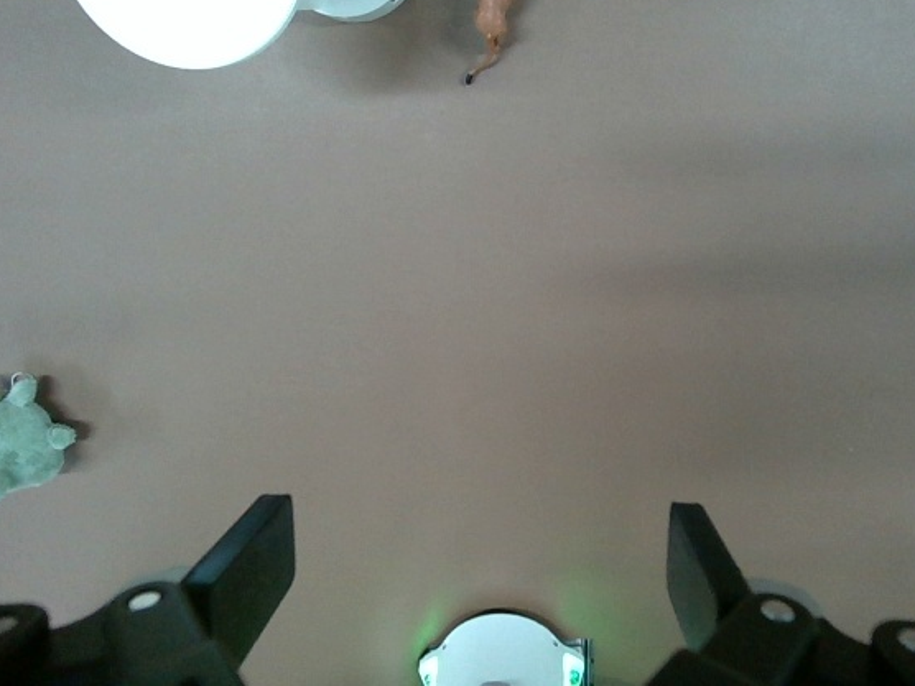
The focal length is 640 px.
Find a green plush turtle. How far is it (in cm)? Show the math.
Position in the image: (22, 448)
Edge pixels: (33, 375), (33, 486)
Apparent span = 486 - 375 = 111 px
Real span ≈ 10.8 cm
Depth = focal length × real span / apparent span = 640 × 10.8 / 111 = 62.3 cm
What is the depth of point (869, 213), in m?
0.574
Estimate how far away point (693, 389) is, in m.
0.628
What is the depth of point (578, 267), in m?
0.589
